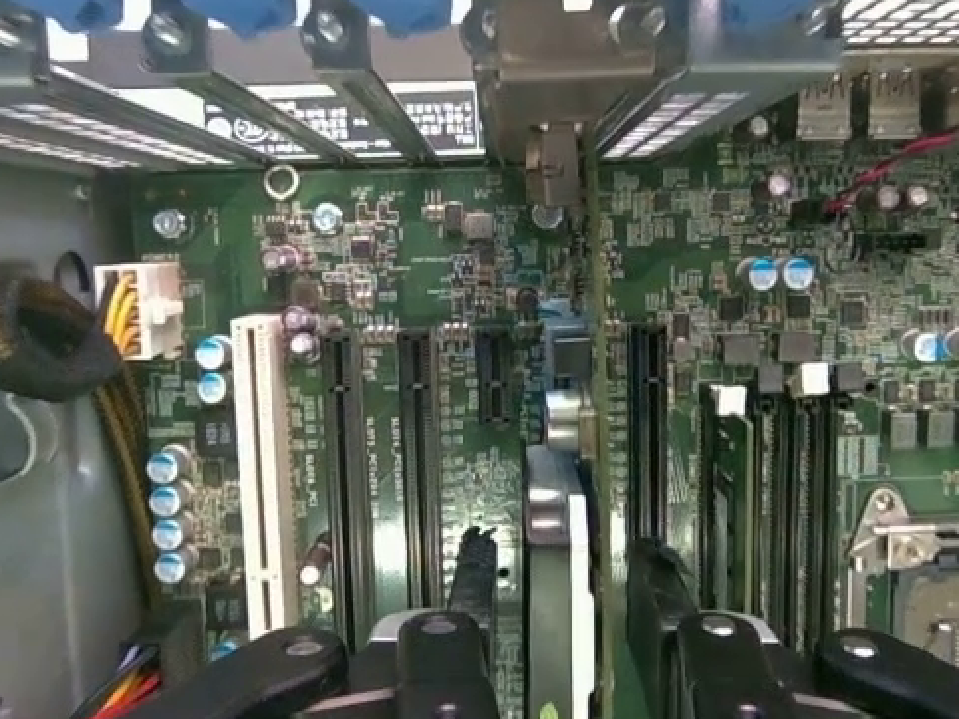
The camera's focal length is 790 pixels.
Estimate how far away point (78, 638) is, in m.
0.19
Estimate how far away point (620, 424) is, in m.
0.21
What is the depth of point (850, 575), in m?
0.22
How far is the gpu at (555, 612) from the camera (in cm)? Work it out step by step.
Real span ≈ 1.2 cm
Edges: (525, 613), (593, 611)
Span in pixels = √((593 - 525)² + (613 - 611)²) = 68 px
Distance = focal length · real span / span in pixels = 790 · 1.2 / 68 = 13.9 cm
